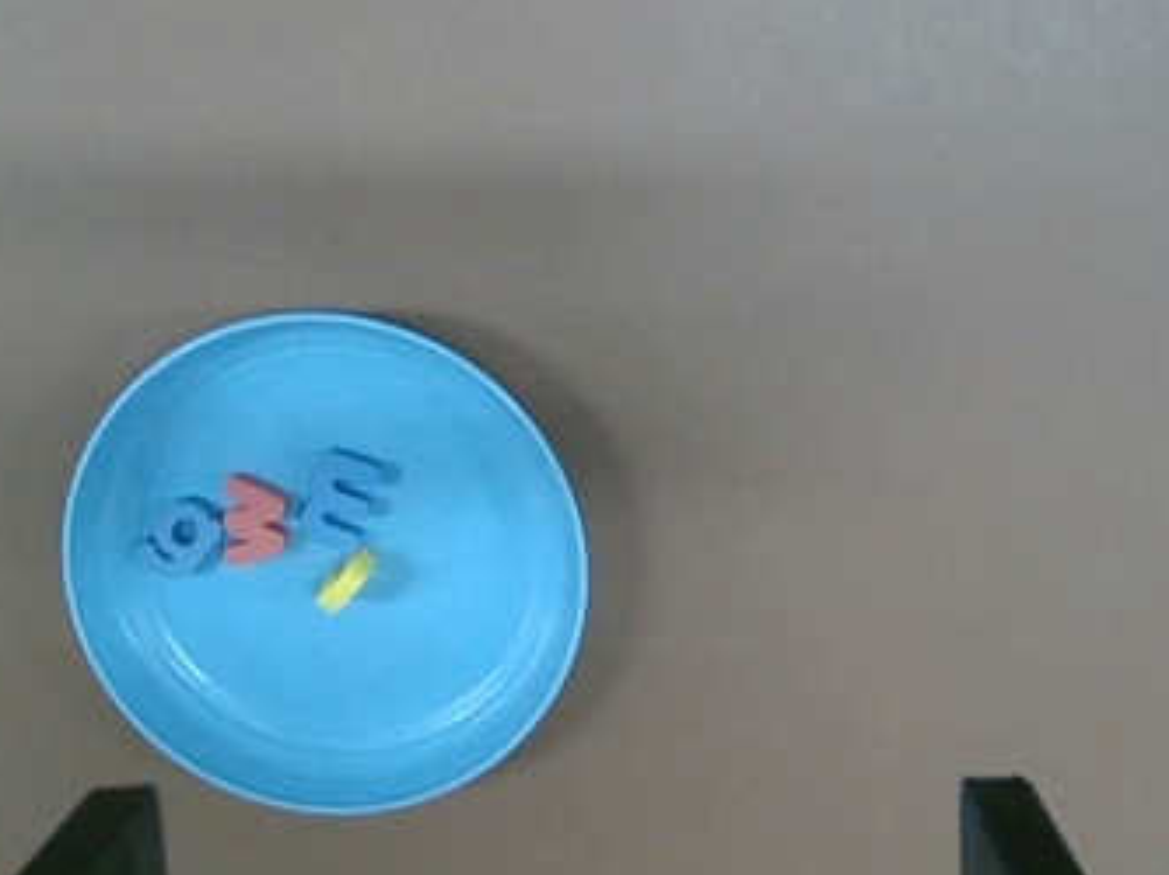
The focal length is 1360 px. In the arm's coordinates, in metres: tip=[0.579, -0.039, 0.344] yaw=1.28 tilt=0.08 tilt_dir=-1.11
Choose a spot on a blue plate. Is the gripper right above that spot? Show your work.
Blue plate: pixel (232, 708)
Going straight down, the gripper lands at: (671, 308)
Error right in the picture ≈ -0.174 m
Error up in the picture ≈ -0.159 m
Picture right, in the arm's axes = (cos(yaw), sin(yaw)) = (cos(1.28), sin(1.28)) = (0.287, 0.958)
Picture up, in the arm's axes = (-sin(yaw), cos(yaw)) = (-0.958, 0.287)
Move = error right * picture right + error up * picture up = -0.174 * (0.287, 0.958) + (-0.159) * (-0.958, 0.287) = (0.102, -0.212) m
New position = tip + move = (0.579, -0.039) + (0.102, -0.212) = (0.681, -0.251) m
Length of the move = sqrt(0.102^2 + (-0.212)^2) = 0.235 m
Lined up (within 0.02 m)? 0.235 >= 0.02, so no
